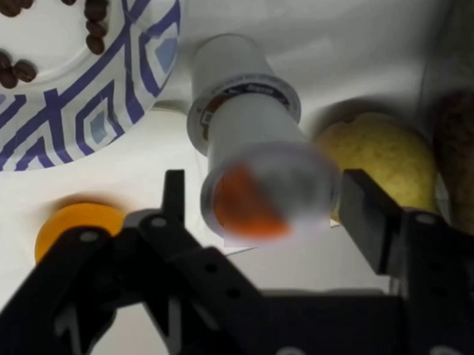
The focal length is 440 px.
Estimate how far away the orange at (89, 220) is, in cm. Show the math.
Real size ≈ 5.1 cm
Edges: (36, 240), (119, 210)
Size in the image = √((119 - 36)² + (240 - 210)²) = 88 px
Distance = focal length · real size / size in the image = 440 · 5.1 / 88 = 25.5 cm
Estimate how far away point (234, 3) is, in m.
0.201
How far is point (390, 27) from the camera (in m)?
0.217
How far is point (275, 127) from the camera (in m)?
0.157
